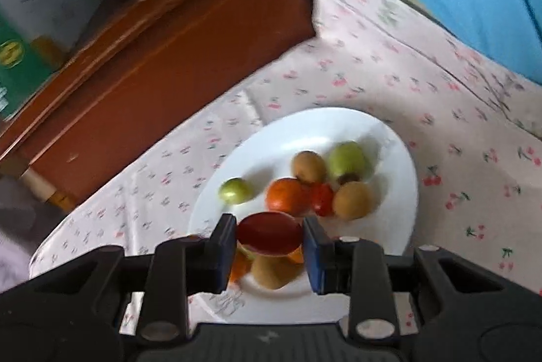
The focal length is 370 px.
> If the brown fruit at <352, 202> should be pushed away from the green fruit at <235, 191>, do the fingers go on its right or left side in the camera image? Return JSON.
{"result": "left"}
> Trimming a strip off just one side edge, which side, left or right, would you crop to cut out the green fruit at <235, 191> but keep the red tomato at <322, 193>? Return JSON.
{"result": "left"}
